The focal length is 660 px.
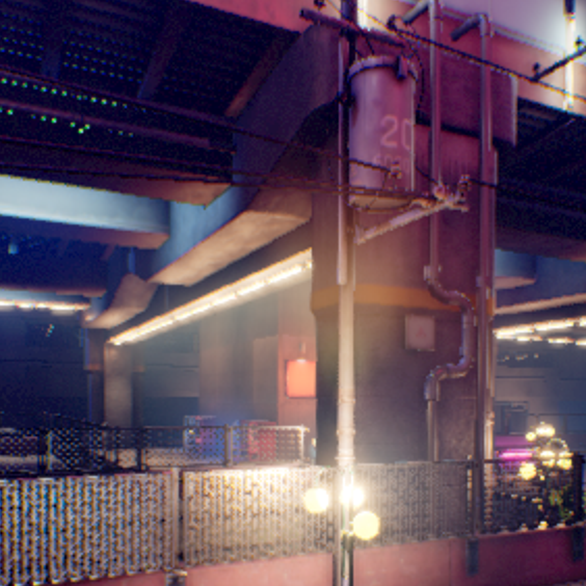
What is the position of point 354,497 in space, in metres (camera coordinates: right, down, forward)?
(0.72, 2.39, 7.37)

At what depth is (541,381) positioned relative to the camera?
223 feet

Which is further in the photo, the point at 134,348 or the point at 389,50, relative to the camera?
the point at 134,348

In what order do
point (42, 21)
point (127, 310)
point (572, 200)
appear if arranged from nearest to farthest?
point (42, 21) < point (572, 200) < point (127, 310)

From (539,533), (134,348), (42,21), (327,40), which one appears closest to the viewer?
(539,533)

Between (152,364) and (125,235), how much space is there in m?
32.6

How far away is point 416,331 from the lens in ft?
37.4

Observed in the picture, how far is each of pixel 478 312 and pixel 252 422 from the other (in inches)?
740

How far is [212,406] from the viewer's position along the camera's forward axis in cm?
3726

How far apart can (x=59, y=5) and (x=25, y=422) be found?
40966 millimetres

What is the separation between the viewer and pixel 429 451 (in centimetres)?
1102

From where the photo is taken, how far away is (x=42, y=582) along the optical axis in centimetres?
710

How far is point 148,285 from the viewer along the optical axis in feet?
90.0

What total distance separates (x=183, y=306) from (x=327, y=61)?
45.4 ft

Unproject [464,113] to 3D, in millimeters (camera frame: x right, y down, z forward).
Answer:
(3113, -3075, 12477)

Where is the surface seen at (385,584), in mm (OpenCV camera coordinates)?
(1351, 4259, 9001)

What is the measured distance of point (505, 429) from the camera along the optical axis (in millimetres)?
39808

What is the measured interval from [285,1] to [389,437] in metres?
7.51

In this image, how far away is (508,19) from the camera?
14280 mm

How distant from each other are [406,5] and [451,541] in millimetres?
9688

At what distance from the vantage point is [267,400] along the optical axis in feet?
98.3

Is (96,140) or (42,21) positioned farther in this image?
(96,140)

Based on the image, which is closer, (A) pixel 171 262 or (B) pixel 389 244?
(B) pixel 389 244
